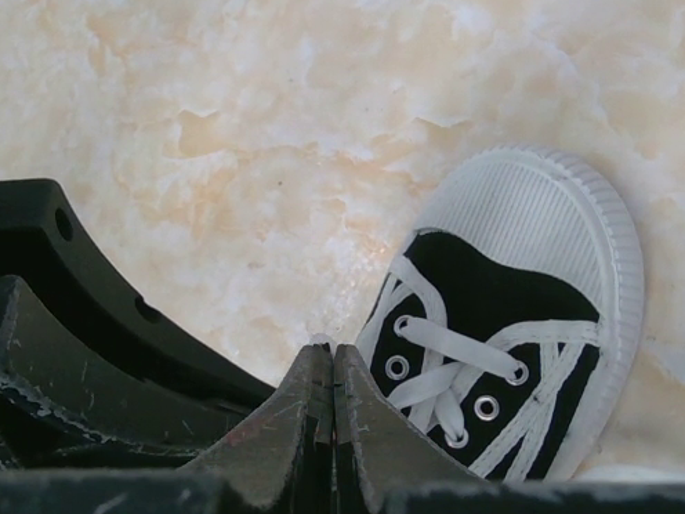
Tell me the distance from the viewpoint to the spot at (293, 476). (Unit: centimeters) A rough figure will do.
7 cm
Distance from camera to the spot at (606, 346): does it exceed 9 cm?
yes
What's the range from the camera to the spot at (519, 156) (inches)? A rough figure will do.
9 in
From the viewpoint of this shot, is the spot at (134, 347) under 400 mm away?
yes
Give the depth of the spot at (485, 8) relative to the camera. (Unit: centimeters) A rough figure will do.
28 cm
